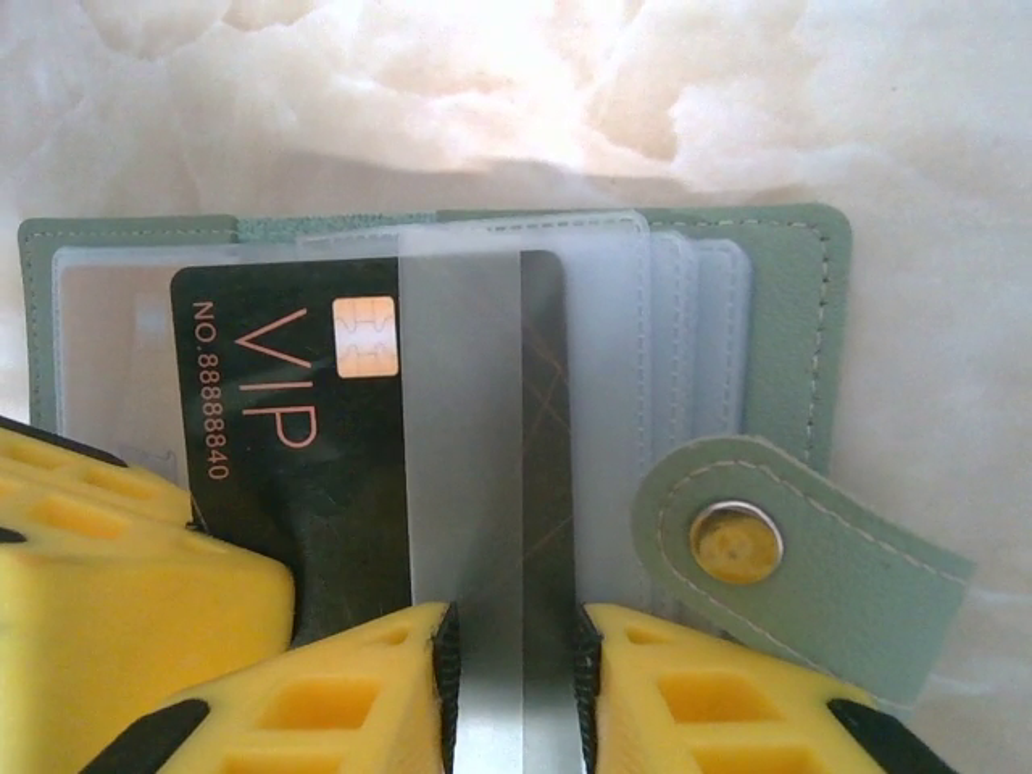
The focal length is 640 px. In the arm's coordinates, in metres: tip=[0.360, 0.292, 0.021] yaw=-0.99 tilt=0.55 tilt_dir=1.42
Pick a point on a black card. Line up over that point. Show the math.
Black card: at (307, 484)
Going straight down, the gripper lands at: (520, 633)
Offset right in the picture ≈ -0.033 m
Offset up in the picture ≈ 0.021 m
Picture right, in the arm's axes = (cos(yaw), sin(yaw)) = (cos(-0.99), sin(-0.99)) = (0.549, -0.836)
Picture up, in the arm's axes = (-sin(yaw), cos(yaw)) = (0.836, 0.549)
Move = offset right * picture right + offset up * picture up = -0.033 * (0.549, -0.836) + 0.021 * (0.836, 0.549) = (-0.001, 0.039) m
Target = tip + move = (0.360, 0.292) + (-0.001, 0.039) = (0.359, 0.331) m
Length of the move = sqrt((-0.001)^2 + 0.039^2) = 0.039 m
Lined up to begin with (within 0.02 m)? 0.039 >= 0.02, so no
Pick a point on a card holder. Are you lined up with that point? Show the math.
Card holder: at (800, 307)
Going straight down, the gripper lands at: (520, 633)
Offset right in the picture ≈ 0.037 m
Offset up in the picture ≈ 0.047 m
Picture right, in the arm's axes = (cos(yaw), sin(yaw)) = (cos(-0.99), sin(-0.99)) = (0.549, -0.836)
Picture up, in the arm's axes = (-sin(yaw), cos(yaw)) = (0.836, 0.549)
Move = offset right * picture right + offset up * picture up = 0.037 * (0.549, -0.836) + 0.047 * (0.836, 0.549) = (0.060, -0.005) m
Target = tip + move = (0.360, 0.292) + (0.060, -0.005) = (0.420, 0.287) m
Length of the move = sqrt(0.060^2 + (-0.005)^2) = 0.060 m
Lined up (within 0.02 m)? 0.060 >= 0.02, so no
